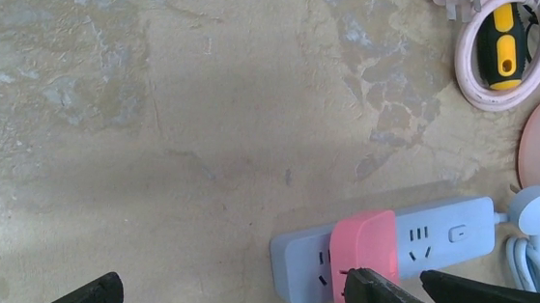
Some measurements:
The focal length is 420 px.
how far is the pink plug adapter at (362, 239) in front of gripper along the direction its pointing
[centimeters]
Around 5.3 centimetres.
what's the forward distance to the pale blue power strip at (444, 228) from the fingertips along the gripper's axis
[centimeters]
Around 9.9 centimetres.
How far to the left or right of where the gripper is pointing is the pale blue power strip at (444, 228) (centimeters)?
13.5 centimetres right.
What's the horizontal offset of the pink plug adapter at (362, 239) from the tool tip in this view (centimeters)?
6.2 centimetres right.
